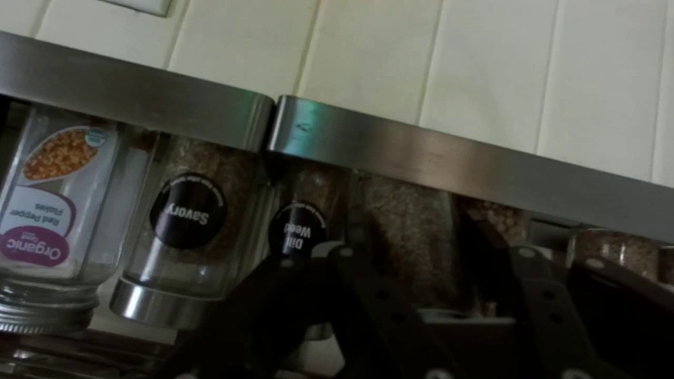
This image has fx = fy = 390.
Looking at the point at <340, 71> and the point at <88, 173>, what sits nearer the lens is the point at <88, 173>.
Measured from the camera, the point at <494, 311> is 13.9 centimeters away.
Measured point to point, the spice bottle located at <413, 244> and the point at <340, 71> are 15.0 centimeters apart.
Seen from the camera, the bottle shelf located at <453, 158> lies at a depth of 16.2 centimeters.
The camera sees the point at <323, 94> at a depth of 25.4 centimeters.
Between the spice bottle located at <413, 244> and the point at <462, 48>, the one closer to the camera is the spice bottle located at <413, 244>.
The picture puts the point at <576, 172> at a depth of 16.7 centimeters.
